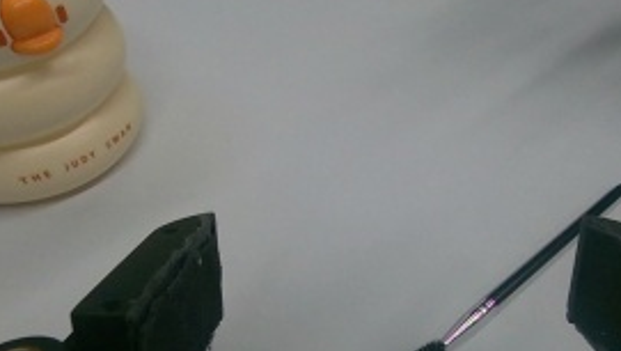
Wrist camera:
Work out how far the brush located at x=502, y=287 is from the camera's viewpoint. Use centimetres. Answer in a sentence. Along the camera's viewing axis, the brush located at x=502, y=287 is 21.4 cm out.
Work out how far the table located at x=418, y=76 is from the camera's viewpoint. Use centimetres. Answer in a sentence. Along the camera's viewing axis, the table located at x=418, y=76 is 32.5 cm out.
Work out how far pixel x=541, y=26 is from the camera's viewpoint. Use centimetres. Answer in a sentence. Along the camera's viewing axis, pixel x=541, y=26 is 37.7 cm out.
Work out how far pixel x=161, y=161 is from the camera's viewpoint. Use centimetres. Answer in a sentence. Along the camera's viewing axis, pixel x=161, y=161 is 26.3 cm out.
